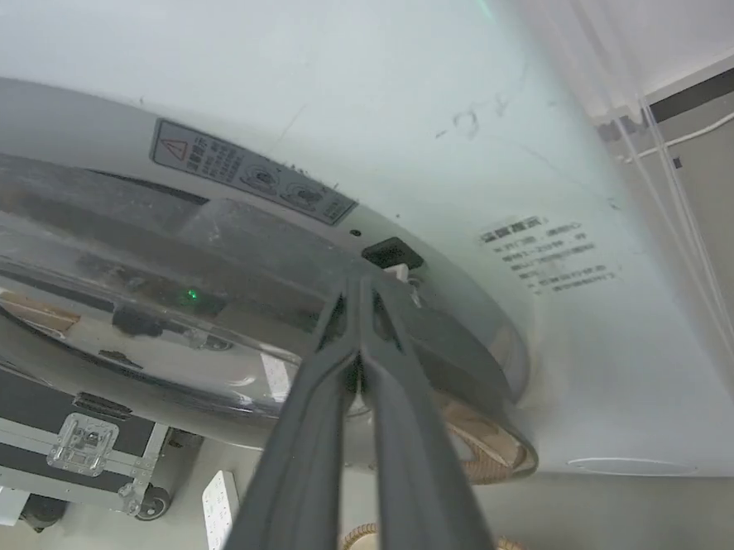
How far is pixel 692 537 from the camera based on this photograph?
0.42 m

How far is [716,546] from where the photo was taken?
1.340ft

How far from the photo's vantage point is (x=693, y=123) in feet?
2.08

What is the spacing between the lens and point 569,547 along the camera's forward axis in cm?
48.9

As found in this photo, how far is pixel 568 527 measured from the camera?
0.50m

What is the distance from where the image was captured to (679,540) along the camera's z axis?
43.0 centimetres

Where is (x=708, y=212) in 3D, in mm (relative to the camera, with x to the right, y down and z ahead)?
(473, -87, 565)

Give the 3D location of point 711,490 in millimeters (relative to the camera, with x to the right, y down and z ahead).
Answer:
(364, 229, 431)

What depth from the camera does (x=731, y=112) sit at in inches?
23.74

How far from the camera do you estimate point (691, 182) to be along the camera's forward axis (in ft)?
1.97

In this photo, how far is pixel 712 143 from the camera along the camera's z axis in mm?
608
